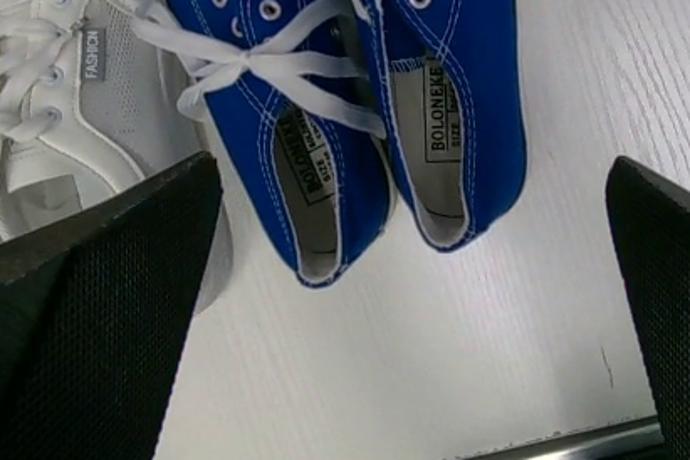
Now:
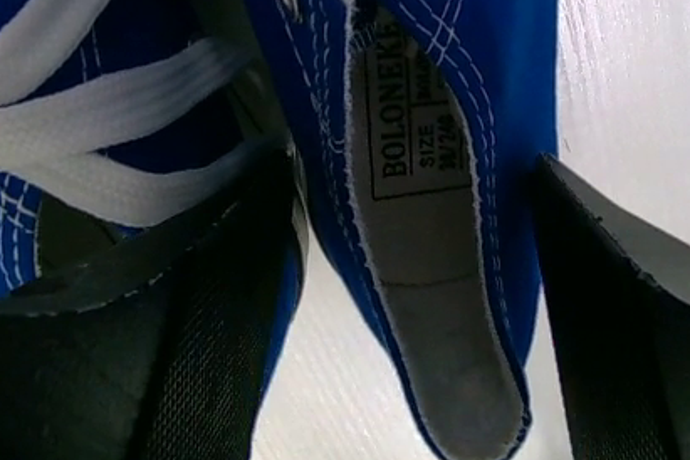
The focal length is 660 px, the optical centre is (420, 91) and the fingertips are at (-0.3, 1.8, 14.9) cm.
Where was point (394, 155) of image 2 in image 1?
[438, 138]
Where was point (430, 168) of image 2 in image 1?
[457, 147]
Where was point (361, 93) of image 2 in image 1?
[420, 98]
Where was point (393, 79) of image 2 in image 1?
[438, 96]
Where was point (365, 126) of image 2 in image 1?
[422, 119]
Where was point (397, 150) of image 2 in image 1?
[439, 135]
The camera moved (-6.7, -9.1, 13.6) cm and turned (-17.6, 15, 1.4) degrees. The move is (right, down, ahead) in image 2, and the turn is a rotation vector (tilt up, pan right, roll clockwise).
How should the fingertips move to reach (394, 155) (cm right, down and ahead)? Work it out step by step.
Match in image 1: (438, 138)
Lens distortion: small
With the camera's turn undone = (438, 138) rotated by (17.6, -15, -1.4) degrees = (258, -69)
Shift in y = -69 - 155 = -224 px
Pixels from centre = -69 - 91 = -160 px
Depth = (focal length × move down - pixels from centre × move ahead) / shift = (660 × (-9.1) - (-160) × 13.6) / (-224) = (-6006 - (-2176)) / (-224) = -3830 / (-224) = 17.1 cm
Right of the camera = (x - centre x) × depth / focal length = (394 - 420) × 17.1 / 660 = -0.7 cm
Down from the camera = (y - centre y) × depth / focal length = (155 - 91) × 17.1 / 660 = 1.7 cm
Offset = (right, down, depth) - fingertips = (-0.7, 1.7, 17.1) - (-0.3, 1.8, 14.9) = (-0.4, -0.1, 2.2) cm
If I closed now, would that point be between the fingertips? maybe
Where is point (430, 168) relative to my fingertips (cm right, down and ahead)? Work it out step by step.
Match in image 1: (457, 147)
Lens distortion: small
With the camera's turn undone = (457, 147) rotated by (17.6, -15, -1.4) degrees = (279, -59)
Shift in y = -59 - 168 = -227 px
Pixels from centre = -59 - 91 = -150 px
Depth = (focal length × move down - pixels from centre × move ahead) / shift = (660 × (-9.1) - (-150) × 13.6) / (-227) = (-6006 - (-2040)) / (-227) = -3966 / (-227) = 17.5 cm
Right of the camera = (x - centre x) × depth / focal length = (430 - 420) × 17.5 / 660 = 0.3 cm
Down from the camera = (y - centre y) × depth / focal length = (168 - 91) × 17.5 / 660 = 2.0 cm
Offset = (right, down, depth) - fingertips = (0.3, 2.0, 17.5) - (-0.3, 1.8, 14.9) = (0.6, 0.2, 2.6) cm
If I closed now, would that point be between the fingertips? no
